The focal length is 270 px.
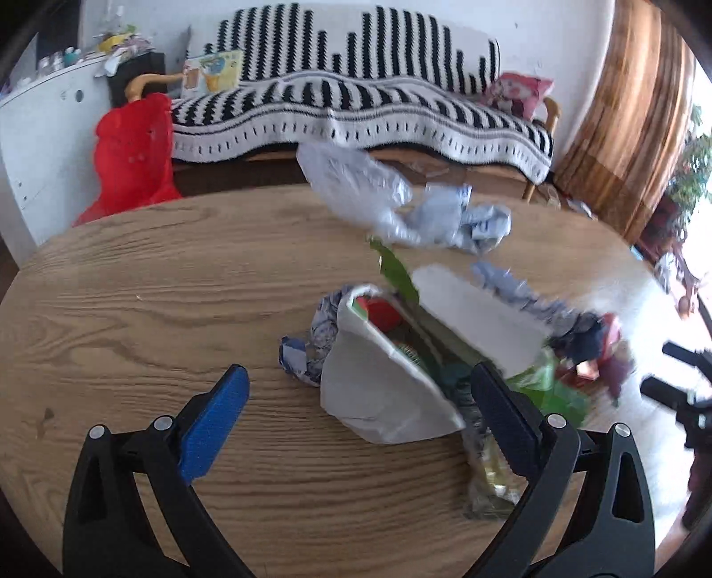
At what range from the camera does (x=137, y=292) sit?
18.7 centimetres

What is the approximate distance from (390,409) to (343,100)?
2.803 feet

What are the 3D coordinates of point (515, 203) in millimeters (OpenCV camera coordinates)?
(240, -132, 352)

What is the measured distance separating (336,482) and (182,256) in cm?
22.7

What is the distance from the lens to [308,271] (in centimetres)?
22.0

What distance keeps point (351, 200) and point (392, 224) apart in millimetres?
42

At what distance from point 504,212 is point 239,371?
256mm

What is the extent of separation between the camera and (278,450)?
0.428 ft

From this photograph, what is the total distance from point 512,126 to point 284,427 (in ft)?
3.643

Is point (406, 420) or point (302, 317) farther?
point (302, 317)

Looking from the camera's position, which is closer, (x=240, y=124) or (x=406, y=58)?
(x=240, y=124)

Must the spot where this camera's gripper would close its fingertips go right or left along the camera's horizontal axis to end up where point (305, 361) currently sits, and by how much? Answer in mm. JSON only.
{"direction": "left", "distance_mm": 28}

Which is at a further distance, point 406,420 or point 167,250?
point 167,250

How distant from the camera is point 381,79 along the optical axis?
38.63 inches

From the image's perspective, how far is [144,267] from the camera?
0.206 m

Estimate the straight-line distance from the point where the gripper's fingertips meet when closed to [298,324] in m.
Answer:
0.070

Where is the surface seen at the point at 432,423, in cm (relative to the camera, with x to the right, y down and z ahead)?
(3.3, 5.8, 10.6)

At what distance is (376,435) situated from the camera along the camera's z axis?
4.41 inches

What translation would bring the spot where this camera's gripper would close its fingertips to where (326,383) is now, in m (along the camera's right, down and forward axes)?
(-0.013, 0.006, -0.015)

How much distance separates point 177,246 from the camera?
0.228 m

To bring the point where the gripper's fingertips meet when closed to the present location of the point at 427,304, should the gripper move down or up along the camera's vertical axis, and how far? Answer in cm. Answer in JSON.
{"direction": "up", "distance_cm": 2.7}

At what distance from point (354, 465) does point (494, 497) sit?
8.3 cm

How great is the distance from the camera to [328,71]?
937 millimetres

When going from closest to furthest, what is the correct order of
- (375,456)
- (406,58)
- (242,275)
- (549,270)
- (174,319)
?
(375,456) < (174,319) < (242,275) < (549,270) < (406,58)

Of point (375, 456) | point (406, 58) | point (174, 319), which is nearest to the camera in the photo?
point (375, 456)

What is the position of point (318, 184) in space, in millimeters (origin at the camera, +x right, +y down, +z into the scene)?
(-38, -104, 253)

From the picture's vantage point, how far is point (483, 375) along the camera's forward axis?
0.306 feet
